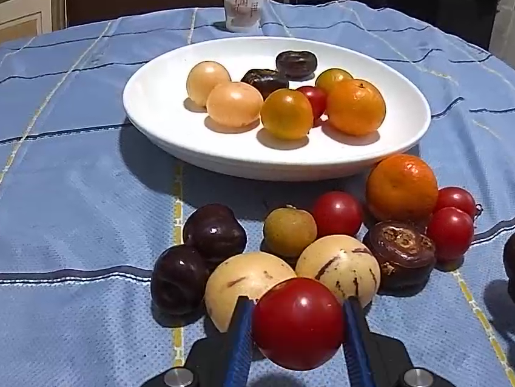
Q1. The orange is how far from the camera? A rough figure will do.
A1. The camera sees the orange at a depth of 271 mm.

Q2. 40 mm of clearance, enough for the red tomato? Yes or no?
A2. Yes

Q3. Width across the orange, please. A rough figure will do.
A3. From the image, the width of the orange is estimated at 48 mm.

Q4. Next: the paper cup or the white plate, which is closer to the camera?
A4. Comparing the paper cup and the white plate, the smaller distance from the camera belongs to the white plate.

